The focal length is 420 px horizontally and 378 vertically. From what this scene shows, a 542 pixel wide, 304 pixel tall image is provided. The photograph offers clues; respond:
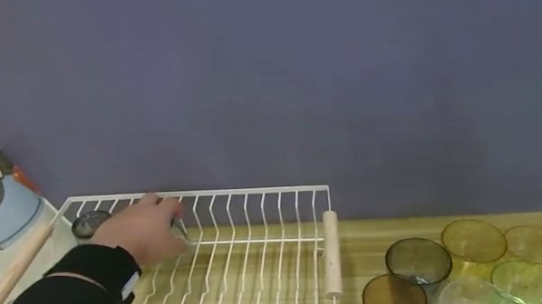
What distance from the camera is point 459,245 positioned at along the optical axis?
58.4 centimetres

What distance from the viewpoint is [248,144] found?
67.2cm

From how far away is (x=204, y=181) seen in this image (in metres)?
0.668

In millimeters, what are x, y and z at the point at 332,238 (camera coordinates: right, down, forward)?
(76, 119, 507)

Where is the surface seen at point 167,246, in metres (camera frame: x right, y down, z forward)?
(-0.122, 0.125, 0.505)

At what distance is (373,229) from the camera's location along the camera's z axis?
687 millimetres

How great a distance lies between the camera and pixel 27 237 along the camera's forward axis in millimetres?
610

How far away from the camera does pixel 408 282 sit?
0.489 metres

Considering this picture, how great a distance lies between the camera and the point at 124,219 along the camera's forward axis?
532mm

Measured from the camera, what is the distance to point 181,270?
0.610 meters

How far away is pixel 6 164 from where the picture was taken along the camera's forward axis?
630mm
